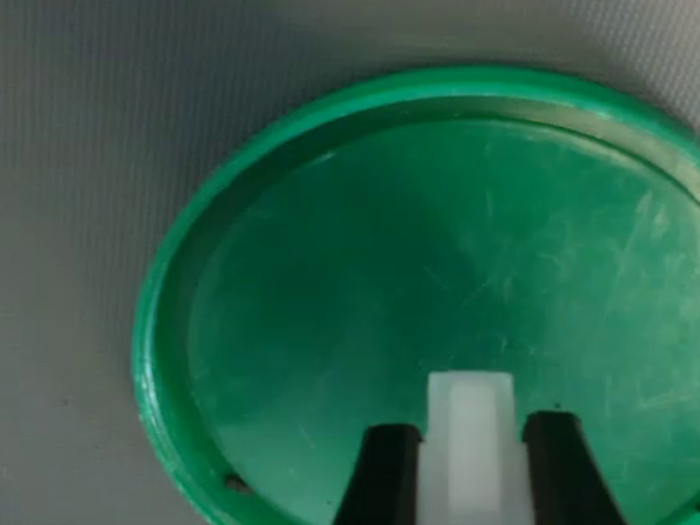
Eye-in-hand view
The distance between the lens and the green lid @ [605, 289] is 126 mm.
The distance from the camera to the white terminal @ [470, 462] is 102 mm.
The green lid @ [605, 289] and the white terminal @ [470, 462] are 36 mm apart.
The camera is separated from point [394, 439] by 104 mm.
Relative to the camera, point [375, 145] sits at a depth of 118 mm.
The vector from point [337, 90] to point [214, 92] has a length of 14 mm.
